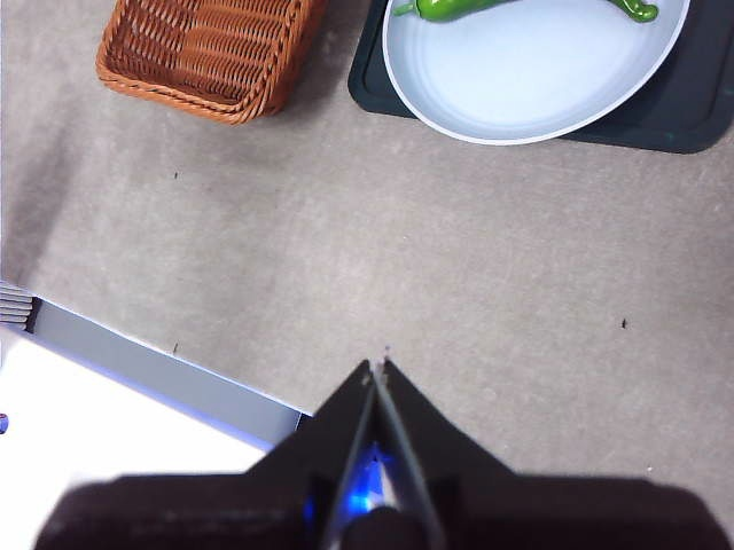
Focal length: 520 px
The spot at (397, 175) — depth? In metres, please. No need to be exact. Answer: 0.40 m.
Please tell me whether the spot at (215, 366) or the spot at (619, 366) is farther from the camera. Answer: The spot at (215, 366).
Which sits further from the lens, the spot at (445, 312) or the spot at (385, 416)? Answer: The spot at (445, 312).
